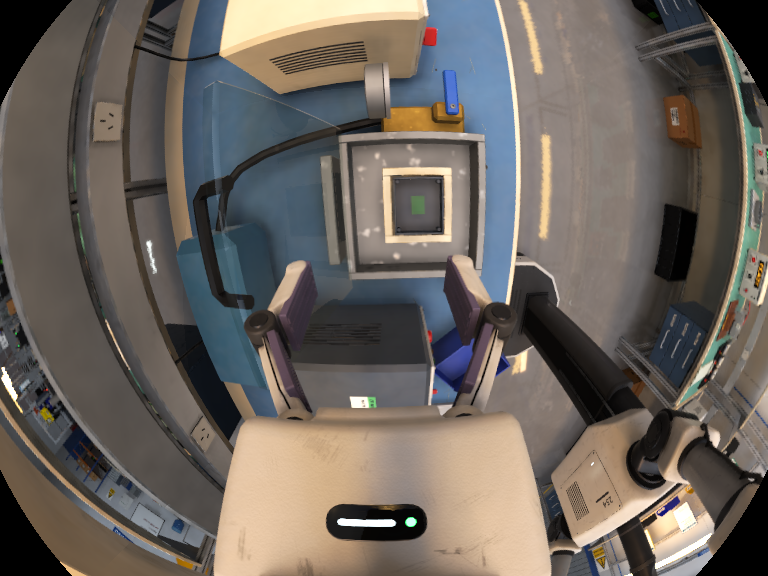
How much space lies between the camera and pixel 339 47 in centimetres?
21.0

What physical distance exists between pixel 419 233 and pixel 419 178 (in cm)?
8.1

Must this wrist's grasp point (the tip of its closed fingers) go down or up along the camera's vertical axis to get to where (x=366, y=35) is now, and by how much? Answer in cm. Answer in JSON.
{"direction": "up", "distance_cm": 28.2}

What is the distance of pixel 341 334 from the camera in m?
0.381

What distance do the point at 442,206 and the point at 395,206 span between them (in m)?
0.068

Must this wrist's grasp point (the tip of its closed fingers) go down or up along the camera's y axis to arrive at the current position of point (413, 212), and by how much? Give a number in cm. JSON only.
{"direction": "up", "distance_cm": 11.2}

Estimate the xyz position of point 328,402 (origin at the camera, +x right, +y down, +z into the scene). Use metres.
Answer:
(-0.079, 0.164, 0.336)

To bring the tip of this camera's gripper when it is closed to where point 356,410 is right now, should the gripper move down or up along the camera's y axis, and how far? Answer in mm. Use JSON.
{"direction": "down", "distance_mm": 33}

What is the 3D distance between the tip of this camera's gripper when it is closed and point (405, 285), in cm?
34.4

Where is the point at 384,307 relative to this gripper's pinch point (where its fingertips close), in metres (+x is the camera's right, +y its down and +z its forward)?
(0.003, 0.037, 0.323)

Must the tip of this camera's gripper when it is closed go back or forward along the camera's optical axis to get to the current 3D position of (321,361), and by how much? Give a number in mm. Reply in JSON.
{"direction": "forward", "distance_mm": 185}

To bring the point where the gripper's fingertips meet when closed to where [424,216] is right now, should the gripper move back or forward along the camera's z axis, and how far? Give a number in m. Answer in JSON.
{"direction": "forward", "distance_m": 0.239}

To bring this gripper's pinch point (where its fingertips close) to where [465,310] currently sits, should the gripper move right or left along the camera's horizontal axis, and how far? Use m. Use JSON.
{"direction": "right", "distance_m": 0.039}

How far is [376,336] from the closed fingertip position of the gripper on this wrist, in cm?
24.6

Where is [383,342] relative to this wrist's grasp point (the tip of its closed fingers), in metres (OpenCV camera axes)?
(0.002, 0.080, 0.222)

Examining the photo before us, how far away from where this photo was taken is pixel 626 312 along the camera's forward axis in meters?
1.411

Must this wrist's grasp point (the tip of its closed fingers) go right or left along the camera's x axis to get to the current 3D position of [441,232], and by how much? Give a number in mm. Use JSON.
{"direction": "right", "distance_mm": 87}

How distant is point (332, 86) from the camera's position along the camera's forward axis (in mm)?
340

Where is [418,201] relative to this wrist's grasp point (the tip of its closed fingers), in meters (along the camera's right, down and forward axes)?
(0.054, -0.127, 0.229)

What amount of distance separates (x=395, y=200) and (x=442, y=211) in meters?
0.070
